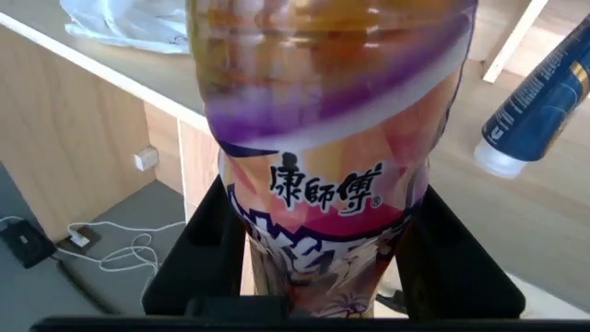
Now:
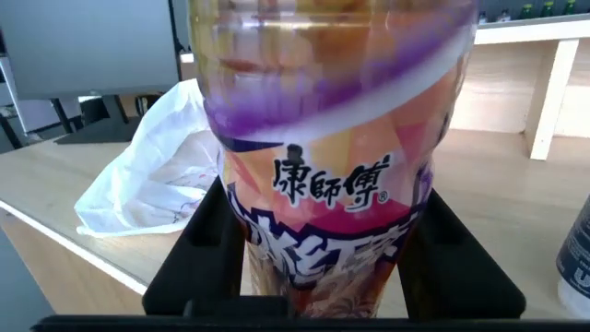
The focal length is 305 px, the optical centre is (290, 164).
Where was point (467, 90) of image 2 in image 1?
hidden
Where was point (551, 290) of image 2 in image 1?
[469, 154]
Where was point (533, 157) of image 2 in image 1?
[485, 78]
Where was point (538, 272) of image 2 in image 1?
[465, 144]
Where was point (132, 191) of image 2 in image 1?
[121, 8]
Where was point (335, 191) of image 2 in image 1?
moved
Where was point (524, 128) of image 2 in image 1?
[485, 58]
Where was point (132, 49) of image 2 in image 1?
out of view
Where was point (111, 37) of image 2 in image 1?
out of view
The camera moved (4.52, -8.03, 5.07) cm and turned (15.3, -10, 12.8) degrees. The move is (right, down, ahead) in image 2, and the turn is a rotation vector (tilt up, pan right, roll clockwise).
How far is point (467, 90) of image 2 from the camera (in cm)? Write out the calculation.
Same point in image 1: hidden, so can't triangulate
Estimated depth ≈ 50.6 cm
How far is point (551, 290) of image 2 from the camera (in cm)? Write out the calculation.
Same point in image 1: (469, 154)
Lens distortion: small
With the camera's turn undone = (469, 154) rotated by (-15.3, 10, -12.8) degrees = (553, 188)
Parallax in y = 188 - 290 = -102 px
Pixels from centre = 188 - 164 = 24 px
Depth = (focal length · move down - pixels from centre · move ahead) / parallax = (305 · (-8.03) - 24 · 5.07) / (-102) = (-2449.15 - 121.68) / (-102) = -2570.83 / (-102) = 25.2 cm
